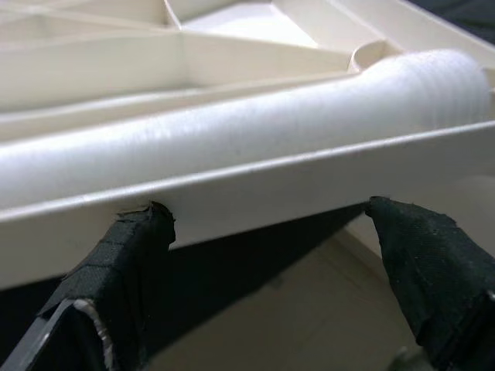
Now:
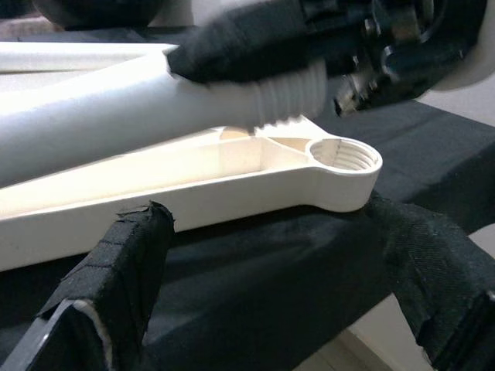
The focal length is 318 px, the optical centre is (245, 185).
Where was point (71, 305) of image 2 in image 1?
on the gripper
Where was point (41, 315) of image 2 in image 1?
on the gripper
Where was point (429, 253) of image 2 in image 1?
on the gripper
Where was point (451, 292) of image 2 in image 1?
on the gripper
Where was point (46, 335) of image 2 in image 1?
on the gripper
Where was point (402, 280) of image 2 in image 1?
on the gripper
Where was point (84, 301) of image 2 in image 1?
on the gripper
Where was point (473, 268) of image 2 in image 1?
on the gripper
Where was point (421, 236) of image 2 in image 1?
on the gripper
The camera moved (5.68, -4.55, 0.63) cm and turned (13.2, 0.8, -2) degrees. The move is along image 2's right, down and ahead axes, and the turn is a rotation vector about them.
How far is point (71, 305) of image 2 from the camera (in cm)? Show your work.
Same point in image 1: it moves with the camera, so can't triangulate
Depth ≈ 5.8 cm
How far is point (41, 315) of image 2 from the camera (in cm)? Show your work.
Same point in image 1: it moves with the camera, so can't triangulate
Depth ≈ 5.9 cm
